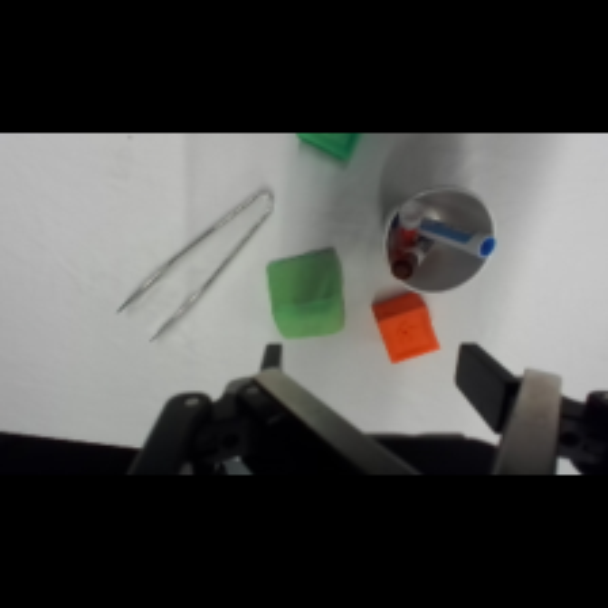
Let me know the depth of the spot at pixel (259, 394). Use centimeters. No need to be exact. 10 cm
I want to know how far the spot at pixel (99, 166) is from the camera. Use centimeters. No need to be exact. 38 cm
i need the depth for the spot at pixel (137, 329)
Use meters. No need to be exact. 0.44 m
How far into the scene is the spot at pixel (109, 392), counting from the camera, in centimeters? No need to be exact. 48 cm
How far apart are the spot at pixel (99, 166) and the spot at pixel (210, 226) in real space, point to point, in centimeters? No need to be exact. 14 cm
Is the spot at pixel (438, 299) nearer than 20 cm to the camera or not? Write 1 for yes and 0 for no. 0
